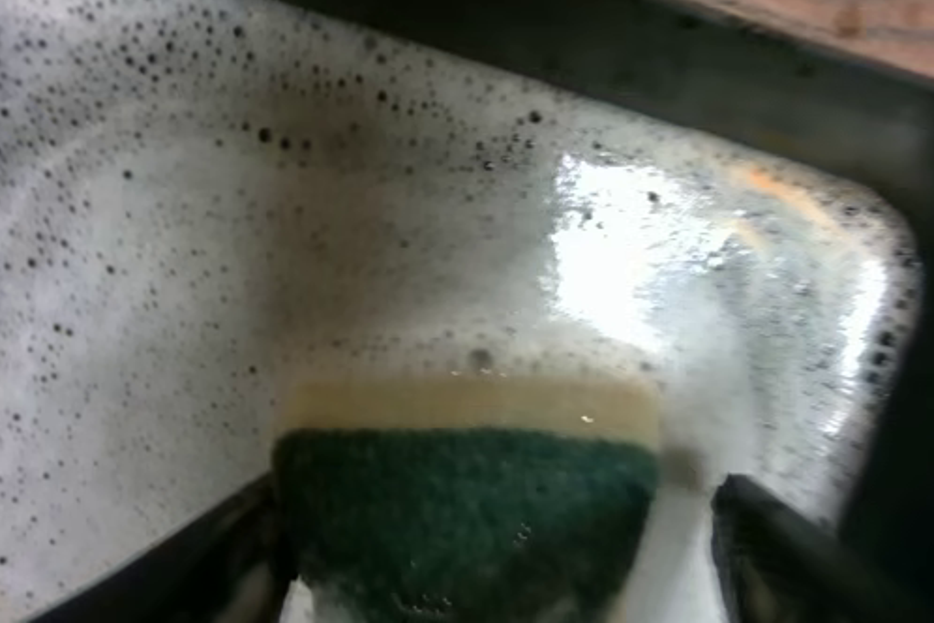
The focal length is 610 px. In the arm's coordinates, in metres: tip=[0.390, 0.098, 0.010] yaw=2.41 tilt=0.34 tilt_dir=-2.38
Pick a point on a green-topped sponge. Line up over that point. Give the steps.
Green-topped sponge: pixel (469, 501)
Where the gripper would land: (501, 502)
Offset right in the picture ~ -0.004 m
Offset up in the picture ~ 0.004 m
Picture right, in the arm's axes = (cos(yaw), sin(yaw)) = (cos(2.41), sin(2.41)) = (-0.744, 0.668)
Picture up, in the arm's axes = (-sin(yaw), cos(yaw)) = (-0.668, -0.744)
Move = offset right * picture right + offset up * picture up = -0.004 * (-0.744, 0.668) + 0.004 * (-0.668, -0.744) = (0.000, -0.006) m
New position = tip + move = (0.390, 0.098) + (0.000, -0.006) = (0.390, 0.092) m
Length of the move = sqrt(0.000**2 + (-0.006)**2) = 0.006 m
Lined up before the move (within 0.02 m)? 0.006 < 0.02, so yes
